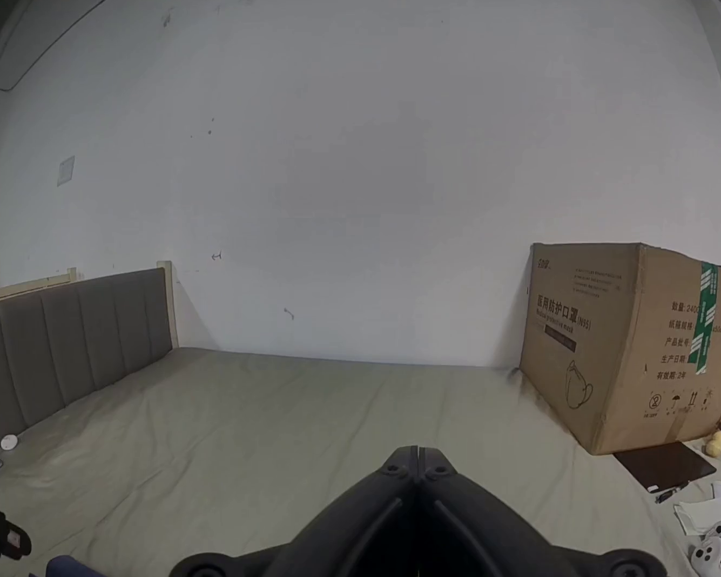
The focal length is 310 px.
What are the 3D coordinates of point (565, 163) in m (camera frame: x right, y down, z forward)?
(0.774, -0.520, 0.967)

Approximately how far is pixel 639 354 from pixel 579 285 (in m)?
0.272

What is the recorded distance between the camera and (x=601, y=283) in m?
0.574

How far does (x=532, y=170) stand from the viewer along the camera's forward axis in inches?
39.29

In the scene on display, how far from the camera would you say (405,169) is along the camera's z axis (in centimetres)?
107.9

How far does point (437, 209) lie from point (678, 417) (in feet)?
3.363

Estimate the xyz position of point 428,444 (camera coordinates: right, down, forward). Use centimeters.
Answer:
(14.3, 34.5, 60.9)

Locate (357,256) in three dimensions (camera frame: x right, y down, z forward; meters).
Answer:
(-0.012, -0.117, 1.142)

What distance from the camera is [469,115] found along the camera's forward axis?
39.90 inches

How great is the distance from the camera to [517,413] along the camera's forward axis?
725mm

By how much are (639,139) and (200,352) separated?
2157 millimetres

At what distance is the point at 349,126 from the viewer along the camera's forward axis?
1091mm

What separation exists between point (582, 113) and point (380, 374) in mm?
1336

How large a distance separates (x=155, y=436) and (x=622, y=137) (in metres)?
1.923

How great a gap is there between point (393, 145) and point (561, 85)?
2.543 ft

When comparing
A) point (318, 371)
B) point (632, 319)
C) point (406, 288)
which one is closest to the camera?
point (632, 319)

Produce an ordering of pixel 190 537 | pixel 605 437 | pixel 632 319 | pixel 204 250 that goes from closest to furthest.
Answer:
pixel 190 537 → pixel 632 319 → pixel 605 437 → pixel 204 250

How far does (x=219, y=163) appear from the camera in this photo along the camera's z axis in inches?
46.72

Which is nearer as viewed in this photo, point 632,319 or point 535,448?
point 632,319

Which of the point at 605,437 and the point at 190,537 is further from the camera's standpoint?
the point at 605,437

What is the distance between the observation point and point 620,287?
0.495 m

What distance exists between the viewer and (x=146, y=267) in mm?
1303

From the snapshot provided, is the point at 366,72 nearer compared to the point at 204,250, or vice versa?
the point at 366,72
